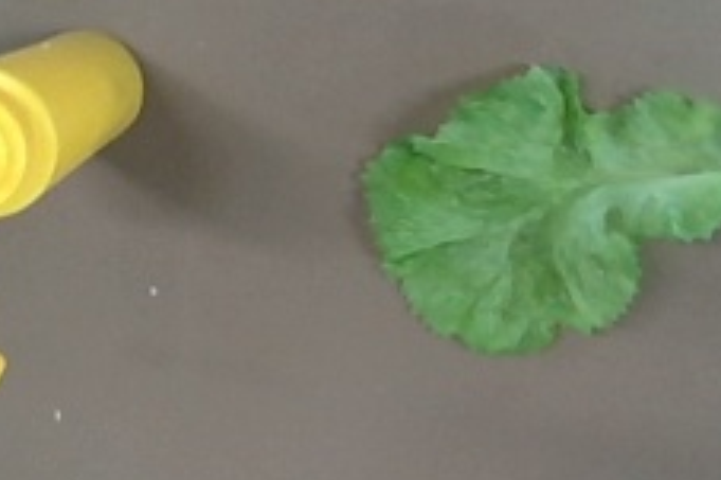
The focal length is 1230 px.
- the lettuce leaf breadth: 0.145 metres.
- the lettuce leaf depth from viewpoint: 0.508 metres.
